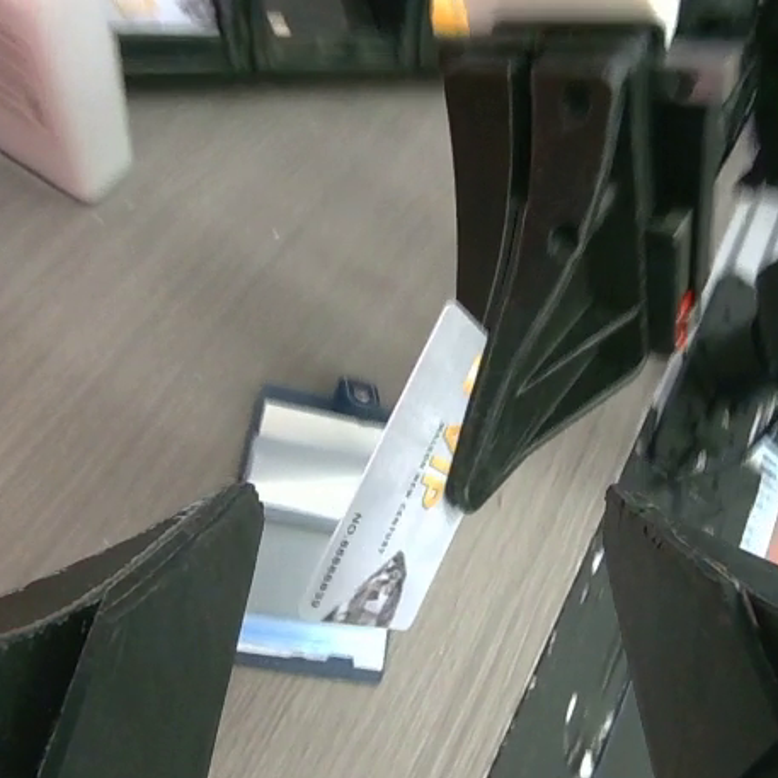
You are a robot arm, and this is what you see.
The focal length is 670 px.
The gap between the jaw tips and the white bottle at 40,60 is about 12 in.
